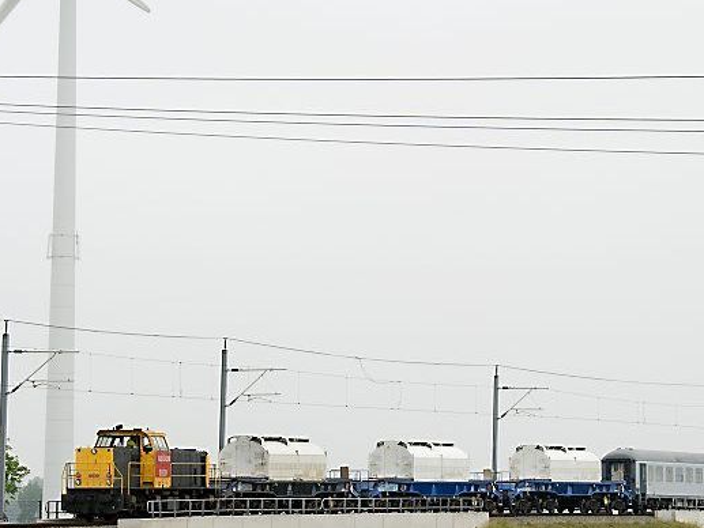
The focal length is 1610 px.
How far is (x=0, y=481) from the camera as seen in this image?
64600mm

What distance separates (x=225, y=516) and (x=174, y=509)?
2228 mm

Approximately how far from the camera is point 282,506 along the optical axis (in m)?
73.6

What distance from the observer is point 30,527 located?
178 ft

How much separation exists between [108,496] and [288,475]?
50.3 ft

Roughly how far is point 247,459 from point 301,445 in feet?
10.9

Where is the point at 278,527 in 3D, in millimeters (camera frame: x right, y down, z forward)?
(-2725, 9854, 60821)

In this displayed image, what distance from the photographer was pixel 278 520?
6088 centimetres

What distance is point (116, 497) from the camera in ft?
206

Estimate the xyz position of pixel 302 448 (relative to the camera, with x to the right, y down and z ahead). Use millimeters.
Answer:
(-2333, 8877, 78036)

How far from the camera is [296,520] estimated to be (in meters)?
62.0

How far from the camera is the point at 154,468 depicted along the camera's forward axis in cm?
6408

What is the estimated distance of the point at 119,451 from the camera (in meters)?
63.1

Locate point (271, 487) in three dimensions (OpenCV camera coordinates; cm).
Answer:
(-373, 1048, 7605)

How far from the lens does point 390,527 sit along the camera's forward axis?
67.8 m
